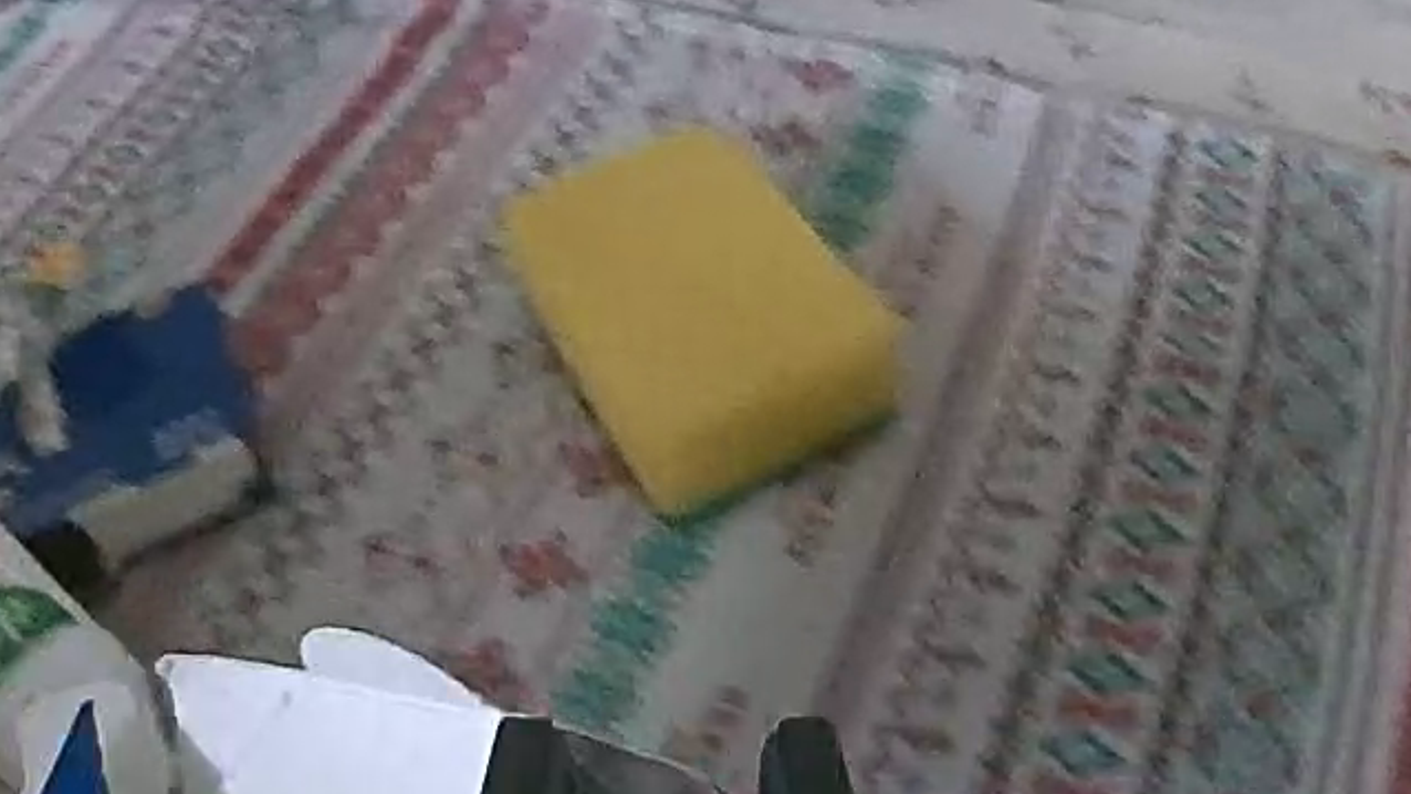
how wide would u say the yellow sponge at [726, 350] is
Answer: 6.0 cm
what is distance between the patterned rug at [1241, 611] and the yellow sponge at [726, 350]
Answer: 11.8 cm
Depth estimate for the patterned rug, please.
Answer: 25.6 cm
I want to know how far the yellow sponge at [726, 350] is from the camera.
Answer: 27.7 cm
